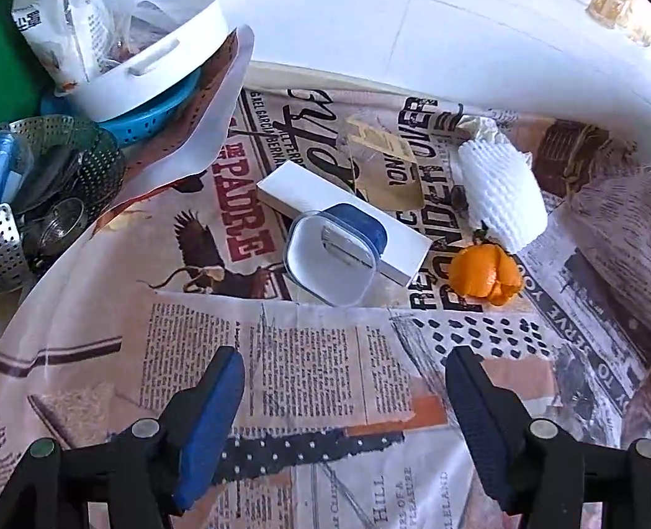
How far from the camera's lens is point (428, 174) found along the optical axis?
1.289 ft

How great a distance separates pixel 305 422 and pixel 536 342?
0.686 feet

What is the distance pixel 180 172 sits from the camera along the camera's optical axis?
28.0cm

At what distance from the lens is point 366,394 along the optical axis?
0.249 m

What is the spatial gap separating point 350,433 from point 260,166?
0.830ft

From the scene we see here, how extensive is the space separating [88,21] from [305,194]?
242mm

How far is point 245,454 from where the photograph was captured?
0.697 ft

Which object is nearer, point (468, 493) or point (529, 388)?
point (468, 493)

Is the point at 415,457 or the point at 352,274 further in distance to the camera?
the point at 352,274

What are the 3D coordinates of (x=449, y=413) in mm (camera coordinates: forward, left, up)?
(247, -87, -107)

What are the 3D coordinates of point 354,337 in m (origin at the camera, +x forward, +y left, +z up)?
(0.271, -0.020, -0.052)

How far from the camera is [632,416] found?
0.260 metres

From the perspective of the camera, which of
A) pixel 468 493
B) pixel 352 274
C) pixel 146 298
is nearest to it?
pixel 468 493

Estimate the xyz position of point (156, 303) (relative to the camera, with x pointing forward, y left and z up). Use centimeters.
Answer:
(25.9, 12.3, -2.8)

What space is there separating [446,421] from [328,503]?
10.1cm

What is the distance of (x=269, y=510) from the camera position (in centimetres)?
19.5

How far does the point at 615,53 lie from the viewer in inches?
12.82

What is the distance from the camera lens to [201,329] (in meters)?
0.254

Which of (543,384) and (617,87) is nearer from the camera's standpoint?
(543,384)

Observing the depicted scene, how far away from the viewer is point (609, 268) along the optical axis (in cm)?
35.9

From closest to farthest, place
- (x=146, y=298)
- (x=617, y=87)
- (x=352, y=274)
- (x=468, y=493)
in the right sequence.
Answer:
(x=468, y=493) < (x=146, y=298) < (x=352, y=274) < (x=617, y=87)

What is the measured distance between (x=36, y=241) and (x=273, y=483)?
22.5cm

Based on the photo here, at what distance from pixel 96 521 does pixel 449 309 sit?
1.002 feet
